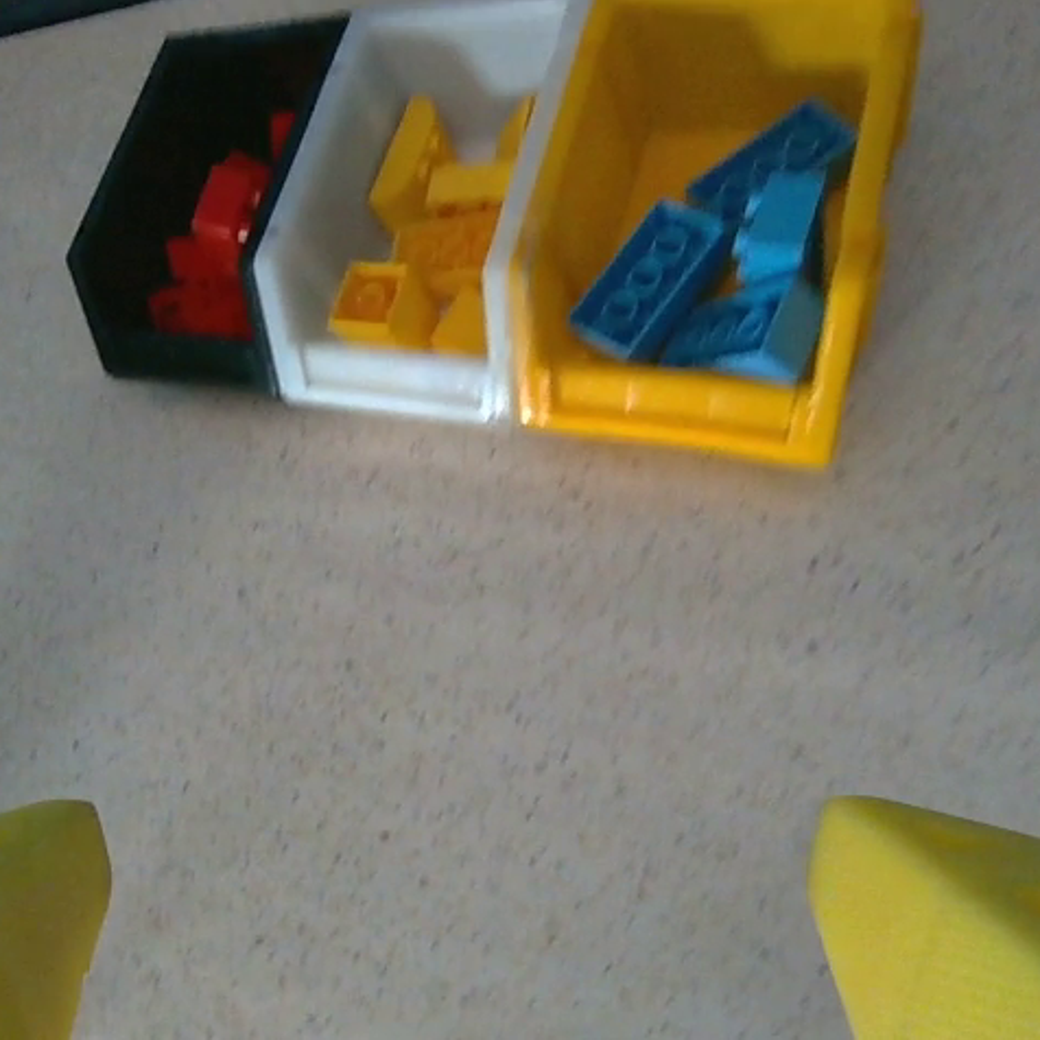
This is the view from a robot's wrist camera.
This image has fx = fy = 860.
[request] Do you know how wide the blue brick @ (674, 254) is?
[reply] Probably around 36 mm.
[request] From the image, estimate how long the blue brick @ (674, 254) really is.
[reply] It's 68 mm long.
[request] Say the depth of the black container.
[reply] Depth: 457 mm.
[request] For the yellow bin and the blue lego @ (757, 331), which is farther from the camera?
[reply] The yellow bin, it's more distant.
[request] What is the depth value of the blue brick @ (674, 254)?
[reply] Roughly 338 mm.
